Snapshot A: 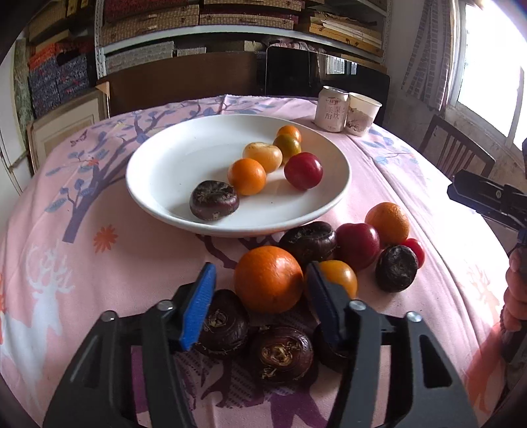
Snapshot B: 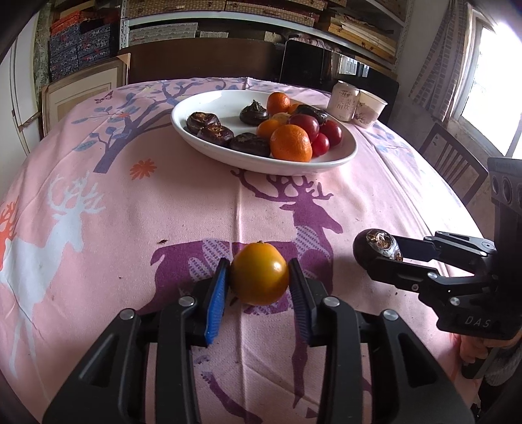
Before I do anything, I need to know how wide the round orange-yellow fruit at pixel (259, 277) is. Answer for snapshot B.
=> 0.033 m
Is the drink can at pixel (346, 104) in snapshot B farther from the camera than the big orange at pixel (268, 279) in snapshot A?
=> Yes
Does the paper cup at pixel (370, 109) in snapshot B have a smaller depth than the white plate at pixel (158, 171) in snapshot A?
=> No
